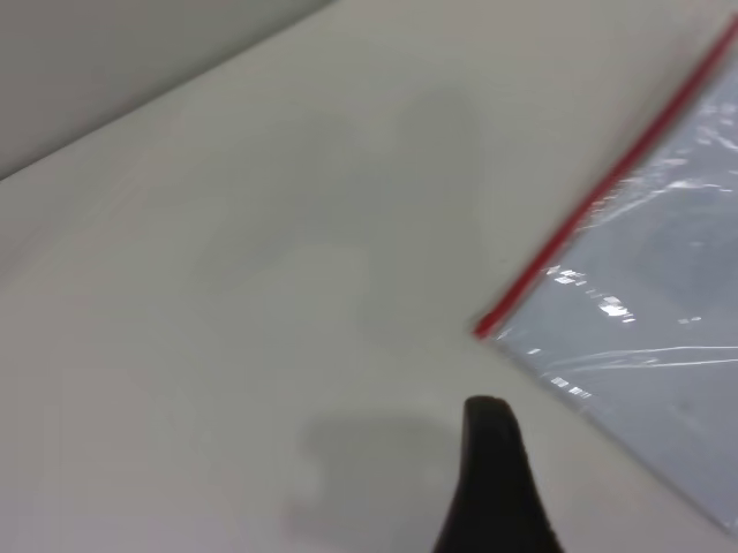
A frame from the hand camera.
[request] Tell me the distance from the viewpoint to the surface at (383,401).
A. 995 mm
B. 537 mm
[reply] B
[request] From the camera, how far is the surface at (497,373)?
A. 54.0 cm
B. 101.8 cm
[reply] A
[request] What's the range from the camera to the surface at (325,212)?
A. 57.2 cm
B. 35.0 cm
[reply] A
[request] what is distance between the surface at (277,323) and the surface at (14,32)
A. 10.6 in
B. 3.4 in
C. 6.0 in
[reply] A
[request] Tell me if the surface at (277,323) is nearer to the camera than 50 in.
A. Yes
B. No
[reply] A
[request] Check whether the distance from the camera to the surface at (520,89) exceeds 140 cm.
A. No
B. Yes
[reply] A
